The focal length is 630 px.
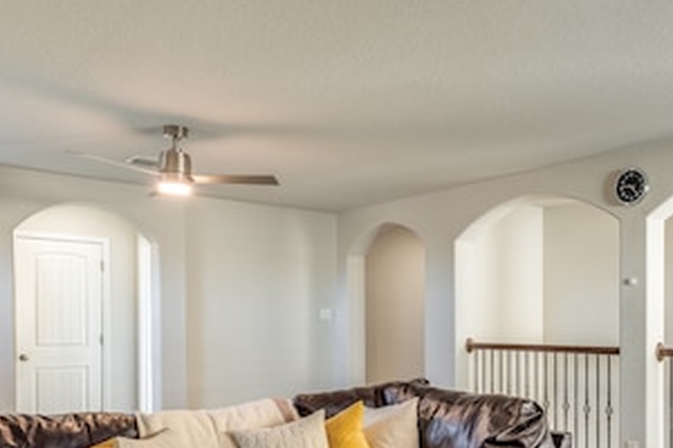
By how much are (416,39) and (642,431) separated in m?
2.77

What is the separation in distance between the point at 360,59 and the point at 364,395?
5.99ft

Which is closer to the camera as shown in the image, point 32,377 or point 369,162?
point 369,162

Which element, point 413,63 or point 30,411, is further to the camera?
point 30,411

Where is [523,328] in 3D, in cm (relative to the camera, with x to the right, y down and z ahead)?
(191, 105, 615)

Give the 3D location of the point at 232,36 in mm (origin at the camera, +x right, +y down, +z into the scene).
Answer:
(-371, -719, 2827)

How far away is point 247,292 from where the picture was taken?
649 centimetres

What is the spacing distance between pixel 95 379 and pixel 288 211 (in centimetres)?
248

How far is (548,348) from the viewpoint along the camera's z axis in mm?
4616

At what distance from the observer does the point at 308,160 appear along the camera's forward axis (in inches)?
188

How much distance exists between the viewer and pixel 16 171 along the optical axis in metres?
5.49

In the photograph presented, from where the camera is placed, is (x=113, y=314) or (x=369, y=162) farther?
(x=113, y=314)

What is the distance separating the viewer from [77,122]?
4177 mm

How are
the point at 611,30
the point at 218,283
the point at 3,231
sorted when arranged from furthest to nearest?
the point at 218,283, the point at 3,231, the point at 611,30

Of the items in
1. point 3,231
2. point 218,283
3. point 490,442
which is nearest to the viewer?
point 490,442

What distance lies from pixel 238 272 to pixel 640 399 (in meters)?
4.02

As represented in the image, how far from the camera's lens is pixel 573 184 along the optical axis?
438 cm

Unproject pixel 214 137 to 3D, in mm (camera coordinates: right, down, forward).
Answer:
(-692, -496, 4301)

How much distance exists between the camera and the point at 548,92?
125 inches

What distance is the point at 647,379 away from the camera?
12.0 ft

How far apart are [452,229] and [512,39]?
2.97 m

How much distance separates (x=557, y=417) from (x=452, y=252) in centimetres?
194

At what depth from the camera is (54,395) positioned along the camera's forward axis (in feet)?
21.4
